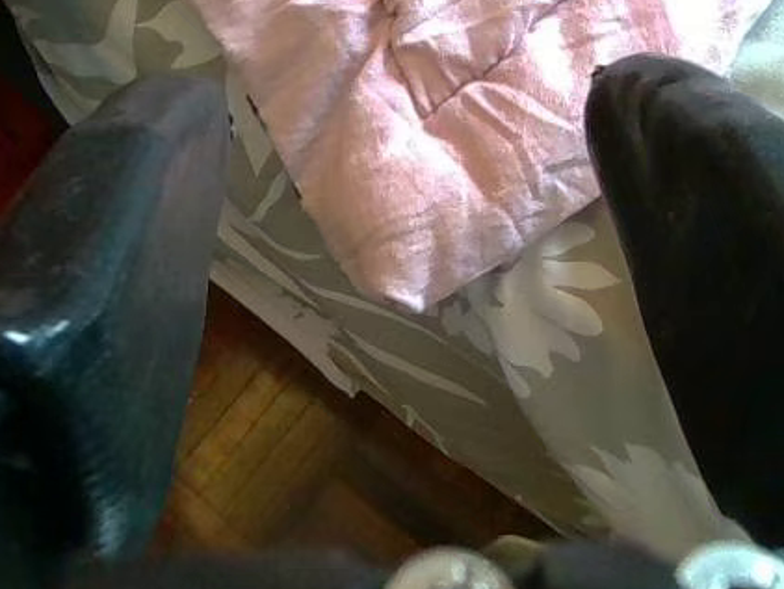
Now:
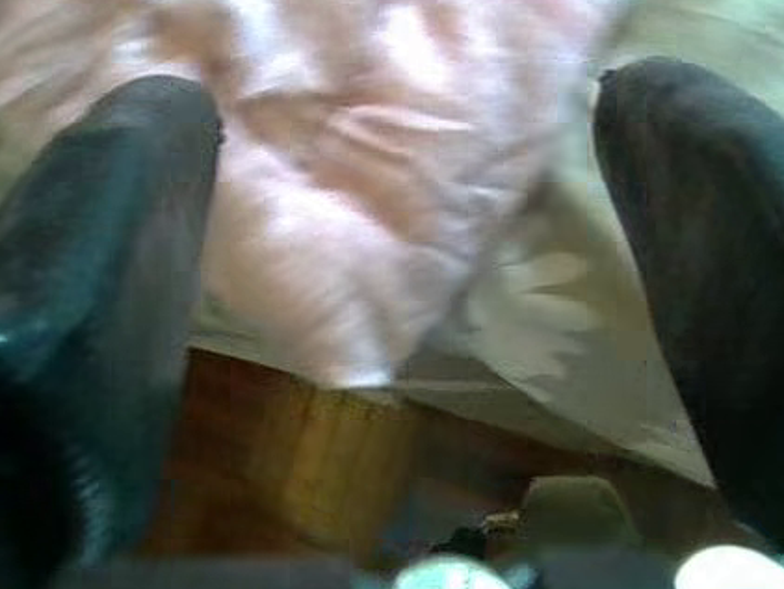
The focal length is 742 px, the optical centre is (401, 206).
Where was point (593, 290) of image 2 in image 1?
[605, 303]
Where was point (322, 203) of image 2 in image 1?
[432, 145]
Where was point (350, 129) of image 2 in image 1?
[478, 96]
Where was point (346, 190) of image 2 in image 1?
[454, 143]
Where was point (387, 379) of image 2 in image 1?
[425, 308]
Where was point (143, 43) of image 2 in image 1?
out of view
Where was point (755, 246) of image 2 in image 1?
on the gripper
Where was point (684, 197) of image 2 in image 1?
on the gripper
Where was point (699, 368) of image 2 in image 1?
on the gripper
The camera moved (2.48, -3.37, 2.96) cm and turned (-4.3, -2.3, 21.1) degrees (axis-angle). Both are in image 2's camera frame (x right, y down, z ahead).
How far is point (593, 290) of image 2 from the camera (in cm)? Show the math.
In image 1: (605, 303)
Lens distortion: small
Corrected for the turn = (605, 303) rotated by (4.3, 2.3, -21.1) degrees = (647, 163)
Shift in y = 163 - 290 = -127 px
Pixels from centre = 163 - 206 = -43 px
Depth = (focal length * move down - pixels from centre * move ahead) / shift = (742 * (-3.37) - (-43) * 2.96) / (-127) = (-2500.54 - (-127.28)) / (-127) = -2373.26 / (-127) = 18.7 cm
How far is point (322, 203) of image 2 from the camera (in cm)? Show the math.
In image 1: (432, 145)
Lens distortion: small
Corrected for the turn = (432, 145) rotated by (4.3, 2.3, -21.1) degrees = (427, 77)
Shift in y = 77 - 203 = -126 px
Pixels from centre = 77 - 206 = -129 px
Depth = (focal length * move down - pixels from centre * move ahead) / shift = (742 * (-3.37) - (-129) * 2.96) / (-126) = (-2500.54 - (-381.84)) / (-126) = -2118.7 / (-126) = 16.8 cm
